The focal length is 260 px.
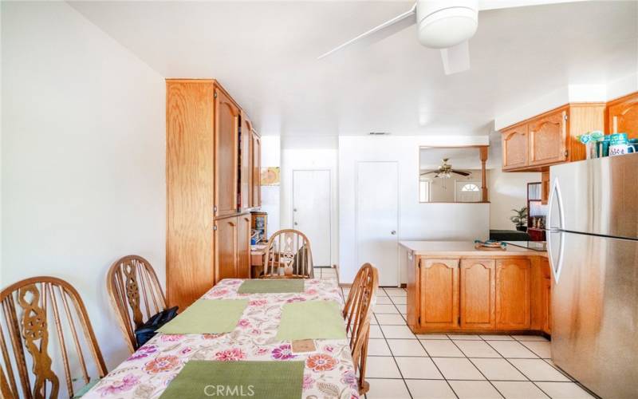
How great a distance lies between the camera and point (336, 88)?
2.15 m

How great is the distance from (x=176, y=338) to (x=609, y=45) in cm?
280

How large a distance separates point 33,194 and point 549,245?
10.3 feet

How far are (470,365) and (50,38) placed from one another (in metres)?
3.27

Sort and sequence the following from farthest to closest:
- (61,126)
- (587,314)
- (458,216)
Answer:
(458,216) > (587,314) > (61,126)

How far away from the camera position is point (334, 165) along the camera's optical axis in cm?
493

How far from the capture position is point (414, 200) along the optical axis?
3.98 m

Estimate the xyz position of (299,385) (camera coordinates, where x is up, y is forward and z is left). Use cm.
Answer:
(-58, 81, 6)

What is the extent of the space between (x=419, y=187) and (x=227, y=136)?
295 centimetres

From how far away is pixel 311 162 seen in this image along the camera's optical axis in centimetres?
490

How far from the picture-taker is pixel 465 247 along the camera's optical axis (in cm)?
275

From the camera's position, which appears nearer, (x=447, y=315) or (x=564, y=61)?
(x=564, y=61)

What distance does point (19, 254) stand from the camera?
1002 mm

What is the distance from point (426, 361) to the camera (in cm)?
214

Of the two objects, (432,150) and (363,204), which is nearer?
(363,204)

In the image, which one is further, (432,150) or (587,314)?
(432,150)

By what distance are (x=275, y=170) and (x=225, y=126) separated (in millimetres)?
1938

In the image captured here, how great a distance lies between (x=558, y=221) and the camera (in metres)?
1.97

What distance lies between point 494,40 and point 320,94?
1.26 meters

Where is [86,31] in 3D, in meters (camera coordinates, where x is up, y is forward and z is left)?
(0.84, 1.30, 1.16)

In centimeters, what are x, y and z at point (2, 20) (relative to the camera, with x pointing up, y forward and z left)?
(66, 96, 116)

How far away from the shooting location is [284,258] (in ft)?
7.74

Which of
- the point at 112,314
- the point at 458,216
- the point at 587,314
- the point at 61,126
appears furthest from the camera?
the point at 458,216
